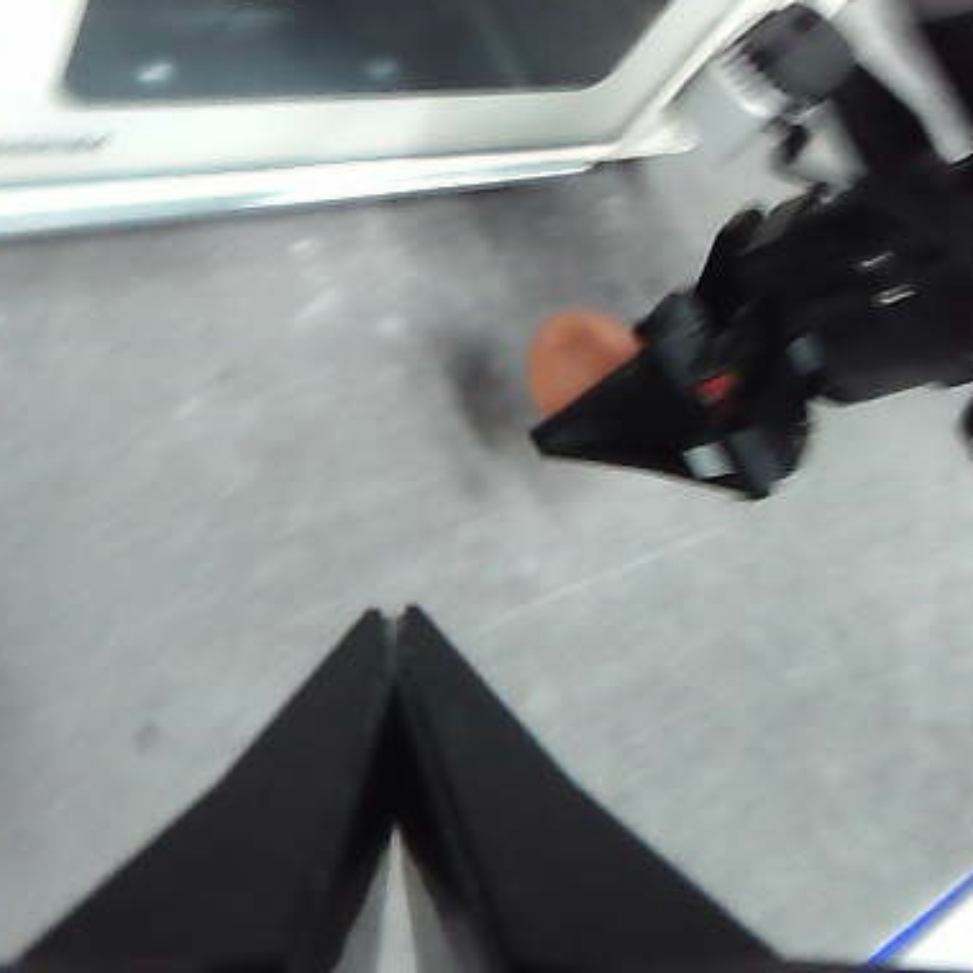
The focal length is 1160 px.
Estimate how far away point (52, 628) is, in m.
0.323
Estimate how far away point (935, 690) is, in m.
0.465
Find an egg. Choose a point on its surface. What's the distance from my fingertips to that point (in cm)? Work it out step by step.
Where the fingertips would meet: at (404, 639), depth ≈ 12.3 cm
Egg: at (582, 357), depth ≈ 40.8 cm
Forward = object depth - fingertip depth = 40.8 - 12.3 = 28.5 cm
Right of the fingertips ≈ 6.5 cm
Down from the fingertips ≈ -3.1 cm
Total distance = √(forward² + right² + down²) = √(28.5² + 6.5² + (-3.1)²) = 29.4 cm
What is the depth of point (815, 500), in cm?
49.3
